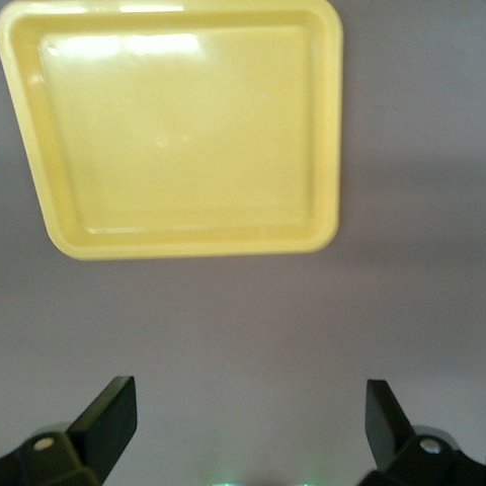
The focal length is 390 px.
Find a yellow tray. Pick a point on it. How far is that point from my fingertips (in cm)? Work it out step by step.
Where the fingertips would meet: pixel (255, 387), depth ≈ 16.4 cm
Yellow tray: pixel (178, 122), depth ≈ 43.3 cm
Forward = object depth − fingertip depth = 43.3 − 16.4 = 26.9 cm
Right of the fingertips ≈ -10.2 cm
Down from the fingertips ≈ -19.5 cm
Total distance = √(forward² + right² + down²) = √(26.9² + (-10.2)² + (-19.5)²) = 34.8 cm
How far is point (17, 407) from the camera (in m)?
0.57
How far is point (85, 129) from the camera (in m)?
0.43
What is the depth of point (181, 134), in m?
0.44
